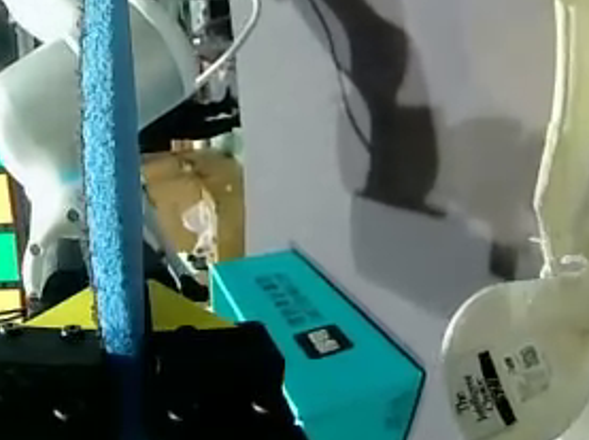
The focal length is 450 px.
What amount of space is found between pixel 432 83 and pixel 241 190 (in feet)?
8.662

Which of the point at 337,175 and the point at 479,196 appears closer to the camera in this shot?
the point at 479,196

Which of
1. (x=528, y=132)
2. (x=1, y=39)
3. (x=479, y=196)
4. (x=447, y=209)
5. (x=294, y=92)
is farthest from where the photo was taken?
(x=1, y=39)

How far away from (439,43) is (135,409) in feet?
1.201

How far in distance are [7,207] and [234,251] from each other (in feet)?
16.334

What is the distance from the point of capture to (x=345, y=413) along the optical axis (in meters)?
0.418

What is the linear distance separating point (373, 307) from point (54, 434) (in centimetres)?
50.0

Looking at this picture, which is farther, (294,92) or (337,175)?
(294,92)

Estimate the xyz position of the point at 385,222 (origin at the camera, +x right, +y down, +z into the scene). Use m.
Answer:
(0.102, 0.005, 0.495)

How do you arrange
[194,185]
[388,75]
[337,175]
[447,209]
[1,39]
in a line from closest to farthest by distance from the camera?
[447,209] < [388,75] < [337,175] < [1,39] < [194,185]

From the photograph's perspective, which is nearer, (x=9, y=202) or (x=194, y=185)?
(x=194, y=185)

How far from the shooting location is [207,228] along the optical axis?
290.3 cm

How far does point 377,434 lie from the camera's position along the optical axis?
0.454 meters

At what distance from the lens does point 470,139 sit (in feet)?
1.156

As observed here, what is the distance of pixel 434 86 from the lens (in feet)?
1.237

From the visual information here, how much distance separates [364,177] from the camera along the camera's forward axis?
51.8 cm

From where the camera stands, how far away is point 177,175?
3.217m

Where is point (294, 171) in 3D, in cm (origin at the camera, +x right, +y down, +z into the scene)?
(0.0, -7.5, 70.3)

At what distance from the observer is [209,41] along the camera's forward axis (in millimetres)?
2287

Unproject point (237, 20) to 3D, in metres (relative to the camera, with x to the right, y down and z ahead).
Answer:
(-0.102, -0.391, 0.822)

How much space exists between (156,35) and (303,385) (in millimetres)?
355

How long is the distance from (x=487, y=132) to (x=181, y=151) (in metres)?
3.808

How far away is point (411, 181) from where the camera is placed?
0.440 metres
